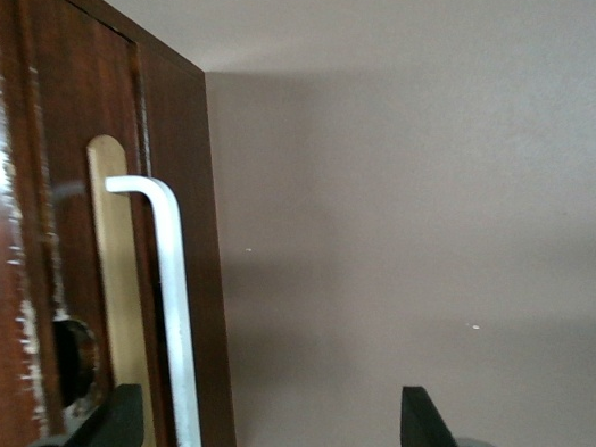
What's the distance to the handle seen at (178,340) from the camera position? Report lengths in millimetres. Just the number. 211
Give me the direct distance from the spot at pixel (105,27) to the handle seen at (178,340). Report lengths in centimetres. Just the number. 16.1
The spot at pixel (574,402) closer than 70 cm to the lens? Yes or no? yes
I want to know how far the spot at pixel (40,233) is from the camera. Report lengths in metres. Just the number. 0.173
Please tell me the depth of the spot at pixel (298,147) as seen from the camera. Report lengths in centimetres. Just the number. 35.8
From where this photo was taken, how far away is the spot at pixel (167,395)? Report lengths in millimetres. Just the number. 244
